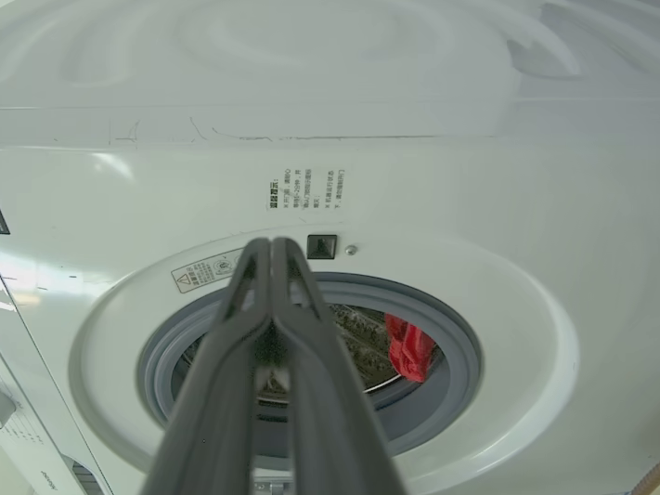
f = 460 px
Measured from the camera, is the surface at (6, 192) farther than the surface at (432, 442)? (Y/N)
N

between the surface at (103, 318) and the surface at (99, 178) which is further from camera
The surface at (103, 318) is the farther one.

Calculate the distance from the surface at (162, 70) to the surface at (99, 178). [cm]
Close to 12.8 centimeters.

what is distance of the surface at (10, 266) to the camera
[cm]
That's 31.0 centimeters.

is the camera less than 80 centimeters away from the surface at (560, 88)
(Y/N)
Y

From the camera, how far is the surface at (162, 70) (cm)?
It's roughly 34.9 centimeters from the lens.

